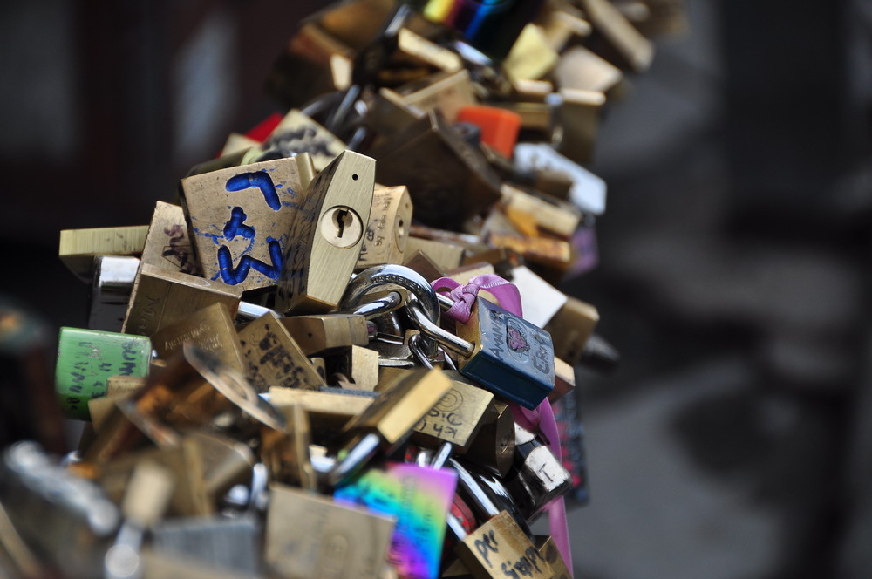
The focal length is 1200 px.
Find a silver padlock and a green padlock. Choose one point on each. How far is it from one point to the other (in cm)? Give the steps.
Silver padlock: pixel (535, 475), depth ≈ 38.9 cm
Green padlock: pixel (95, 365), depth ≈ 37.1 cm
Offset across the image ≈ 14.2 cm
Depth offset = 38.9 - 37.1 = 1.8 cm
Total distance = √(offset across the image² + depth offset²) = √(14.2² + 1.8²) = 14.3 cm
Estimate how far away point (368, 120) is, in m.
0.523
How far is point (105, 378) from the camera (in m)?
0.370
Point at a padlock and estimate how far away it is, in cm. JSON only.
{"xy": [328, 236], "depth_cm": 38.8}
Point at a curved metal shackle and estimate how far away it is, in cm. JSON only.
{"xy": [392, 279], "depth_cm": 39.1}
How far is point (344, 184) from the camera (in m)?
0.393
